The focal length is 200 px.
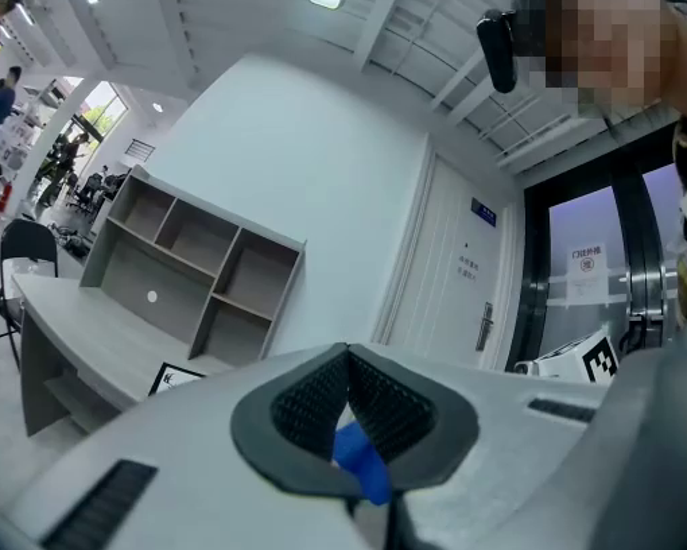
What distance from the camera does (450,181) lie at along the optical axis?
1.284 m

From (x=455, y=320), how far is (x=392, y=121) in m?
1.420

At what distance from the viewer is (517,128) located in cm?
118.1

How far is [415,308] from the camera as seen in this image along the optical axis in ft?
3.701

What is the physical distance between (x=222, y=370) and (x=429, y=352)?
3.514 feet

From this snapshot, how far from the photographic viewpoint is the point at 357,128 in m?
1.069

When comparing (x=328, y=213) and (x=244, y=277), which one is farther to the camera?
(x=328, y=213)

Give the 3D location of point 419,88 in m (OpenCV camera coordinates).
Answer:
(0.665, -1.613, 1.268)

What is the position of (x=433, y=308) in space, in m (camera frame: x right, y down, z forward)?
(0.537, 0.207, 1.166)

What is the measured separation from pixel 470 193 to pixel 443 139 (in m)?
0.483

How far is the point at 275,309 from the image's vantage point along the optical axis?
2.910 ft

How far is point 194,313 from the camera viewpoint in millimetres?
785

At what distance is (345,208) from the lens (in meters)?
1.011

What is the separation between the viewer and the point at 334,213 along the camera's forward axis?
3.261ft

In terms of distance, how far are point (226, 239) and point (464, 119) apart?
2.165 meters

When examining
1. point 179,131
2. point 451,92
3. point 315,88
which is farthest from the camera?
point 451,92

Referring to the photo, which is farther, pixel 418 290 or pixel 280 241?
pixel 418 290

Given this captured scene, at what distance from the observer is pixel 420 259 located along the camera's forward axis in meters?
1.159

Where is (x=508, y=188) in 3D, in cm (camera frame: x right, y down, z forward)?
(157.0, -78.5, 148.2)

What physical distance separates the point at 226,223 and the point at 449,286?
51.03 inches

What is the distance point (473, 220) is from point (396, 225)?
72.7 centimetres

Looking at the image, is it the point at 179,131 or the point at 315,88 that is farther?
the point at 315,88

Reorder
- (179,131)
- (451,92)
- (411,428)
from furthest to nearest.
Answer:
(451,92)
(179,131)
(411,428)
